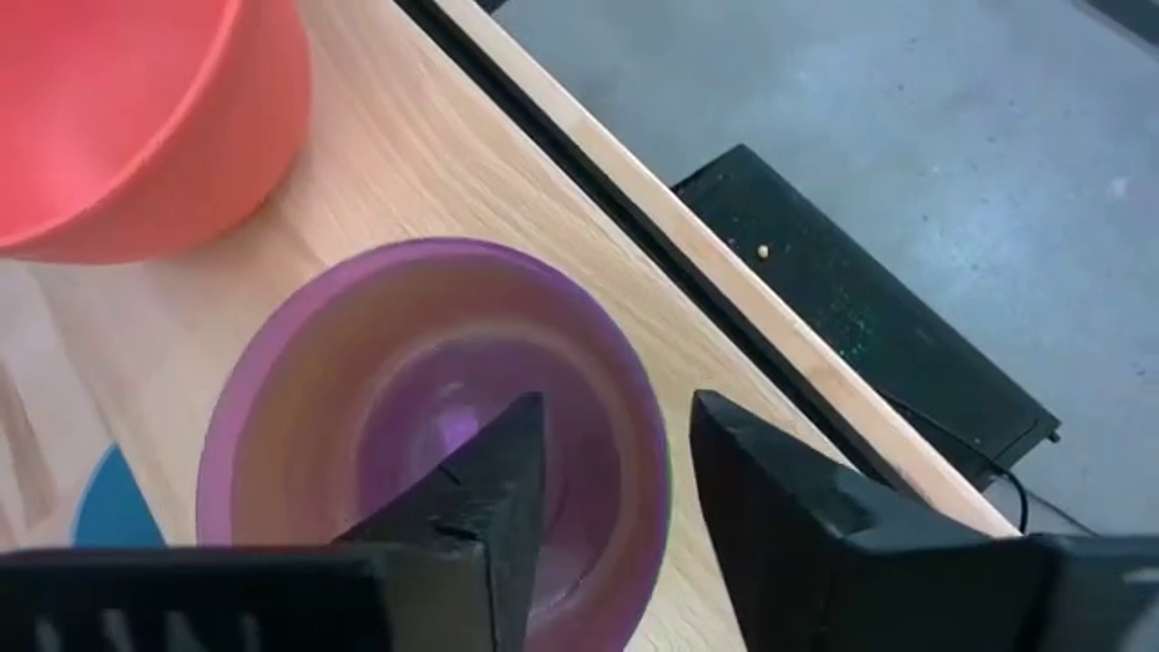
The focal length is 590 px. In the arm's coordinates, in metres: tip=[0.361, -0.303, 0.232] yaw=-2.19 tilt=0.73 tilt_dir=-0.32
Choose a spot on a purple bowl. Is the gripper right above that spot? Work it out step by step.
Purple bowl: pixel (440, 326)
Where the gripper would land: (656, 451)
Gap right in the image ≈ -0.059 m
Gap up in the image ≈ 0.036 m
Image right, in the arm's axes = (cos(yaw), sin(yaw)) = (cos(-2.19), sin(-2.19)) = (-0.580, -0.814)
Image up, in the arm's axes = (-sin(yaw), cos(yaw)) = (0.814, -0.580)
Move = gap right × image right + gap up × image up = -0.059 × (-0.580, -0.814) + 0.036 × (0.814, -0.580) = (0.064, 0.027) m
Goal = tip + move = (0.361, -0.303) + (0.064, 0.027) = (0.425, -0.276) m
Length of the move = √(0.064² + 0.027²) = 0.069 m
Lined up (within 0.02 m)? 0.069 ≥ 0.02, so no
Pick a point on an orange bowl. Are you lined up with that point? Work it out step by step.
Orange bowl: pixel (154, 96)
Where the gripper would land: (656, 451)
Gap right in the image ≈ -0.211 m
Gap up in the image ≈ 0.158 m
Image right, in the arm's axes = (cos(yaw), sin(yaw)) = (cos(-2.19), sin(-2.19)) = (-0.580, -0.814)
Image up, in the arm's axes = (-sin(yaw), cos(yaw)) = (0.814, -0.580)
Move = gap right × image right + gap up × image up = -0.211 × (-0.580, -0.814) + 0.158 × (0.814, -0.580) = (0.251, 0.080) m
Goal = tip + move = (0.361, -0.303) + (0.251, 0.080) = (0.612, -0.223) m
Length of the move = √(0.251² + 0.080²) = 0.263 m
Lined up (within 0.02 m)? 0.263 ≥ 0.02, so no
